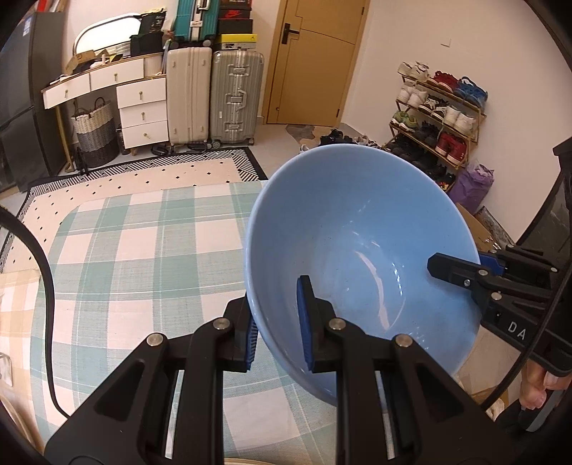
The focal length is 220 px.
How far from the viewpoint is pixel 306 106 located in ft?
7.61

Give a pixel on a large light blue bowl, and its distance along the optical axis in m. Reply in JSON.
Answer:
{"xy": [357, 233], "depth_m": 0.185}

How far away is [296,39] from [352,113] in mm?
1163

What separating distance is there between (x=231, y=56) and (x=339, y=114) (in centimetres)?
175.6

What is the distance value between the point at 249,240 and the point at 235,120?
1769mm

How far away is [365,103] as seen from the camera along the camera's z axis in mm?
2132

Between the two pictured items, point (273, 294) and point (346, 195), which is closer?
point (273, 294)

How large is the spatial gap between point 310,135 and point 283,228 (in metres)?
2.35

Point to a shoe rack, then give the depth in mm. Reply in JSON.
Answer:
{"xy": [439, 111], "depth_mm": 1131}

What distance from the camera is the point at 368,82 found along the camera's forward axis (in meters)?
1.98

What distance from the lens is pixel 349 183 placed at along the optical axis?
17.2 centimetres

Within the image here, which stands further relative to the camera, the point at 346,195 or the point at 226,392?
the point at 226,392

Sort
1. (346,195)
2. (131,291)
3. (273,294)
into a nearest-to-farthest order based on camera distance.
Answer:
(273,294)
(346,195)
(131,291)

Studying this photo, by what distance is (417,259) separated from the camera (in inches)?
6.48

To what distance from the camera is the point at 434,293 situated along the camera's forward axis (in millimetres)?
142

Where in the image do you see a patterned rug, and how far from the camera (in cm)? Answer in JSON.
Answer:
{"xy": [142, 178], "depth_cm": 128.3}

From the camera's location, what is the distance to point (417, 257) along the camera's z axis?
0.17 meters

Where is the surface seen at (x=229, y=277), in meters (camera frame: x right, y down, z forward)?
(-0.082, 0.092, 0.349)

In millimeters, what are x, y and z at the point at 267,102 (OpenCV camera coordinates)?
(-117, -1330, 2157)

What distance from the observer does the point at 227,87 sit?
4.612 feet
